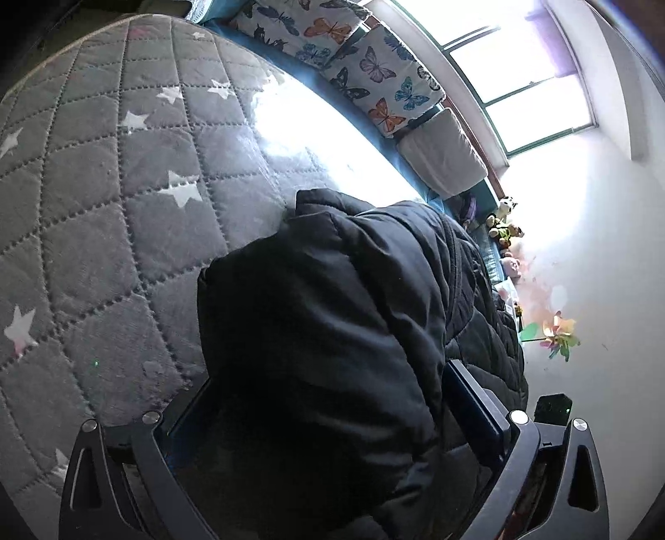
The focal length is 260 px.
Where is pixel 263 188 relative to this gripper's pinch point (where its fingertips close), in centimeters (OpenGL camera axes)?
(-4.9, 10.6, -4.0)

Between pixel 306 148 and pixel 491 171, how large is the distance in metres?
2.440

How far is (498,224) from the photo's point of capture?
1.883 meters

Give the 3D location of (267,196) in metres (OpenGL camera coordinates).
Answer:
(-0.046, 0.065, -0.171)

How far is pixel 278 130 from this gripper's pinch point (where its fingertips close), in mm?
195

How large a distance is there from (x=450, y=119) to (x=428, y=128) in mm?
172

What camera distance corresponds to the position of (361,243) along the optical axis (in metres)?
0.099

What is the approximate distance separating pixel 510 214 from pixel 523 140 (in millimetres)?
1081

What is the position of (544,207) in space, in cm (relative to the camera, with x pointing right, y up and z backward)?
(202.4, 77.3, -171.9)

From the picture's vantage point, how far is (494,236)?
1.845 meters

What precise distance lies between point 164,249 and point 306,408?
4.16 inches

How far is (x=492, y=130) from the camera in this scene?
183.5cm

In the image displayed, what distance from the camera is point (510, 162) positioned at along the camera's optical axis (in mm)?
2163

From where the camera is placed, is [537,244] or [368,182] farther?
[537,244]

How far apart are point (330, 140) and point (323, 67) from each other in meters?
1.313

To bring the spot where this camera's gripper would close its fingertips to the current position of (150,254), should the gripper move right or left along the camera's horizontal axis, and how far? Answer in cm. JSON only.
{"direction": "left", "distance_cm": 9.3}

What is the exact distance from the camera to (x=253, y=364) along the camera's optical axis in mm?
86

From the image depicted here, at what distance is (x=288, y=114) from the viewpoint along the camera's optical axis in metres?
0.212

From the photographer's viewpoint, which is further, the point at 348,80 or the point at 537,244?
the point at 537,244

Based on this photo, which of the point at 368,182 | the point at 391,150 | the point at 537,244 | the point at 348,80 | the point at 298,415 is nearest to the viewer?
the point at 298,415

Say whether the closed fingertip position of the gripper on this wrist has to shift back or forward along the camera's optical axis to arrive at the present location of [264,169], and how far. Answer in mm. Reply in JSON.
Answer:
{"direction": "forward", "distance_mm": 44}

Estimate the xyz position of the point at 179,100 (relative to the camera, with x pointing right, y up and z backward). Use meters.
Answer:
(-0.120, 0.147, -0.132)

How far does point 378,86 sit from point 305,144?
1.336 metres

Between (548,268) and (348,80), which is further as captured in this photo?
(548,268)

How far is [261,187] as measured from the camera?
0.169m

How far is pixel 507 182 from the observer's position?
6.960ft

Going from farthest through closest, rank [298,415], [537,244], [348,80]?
[537,244]
[348,80]
[298,415]
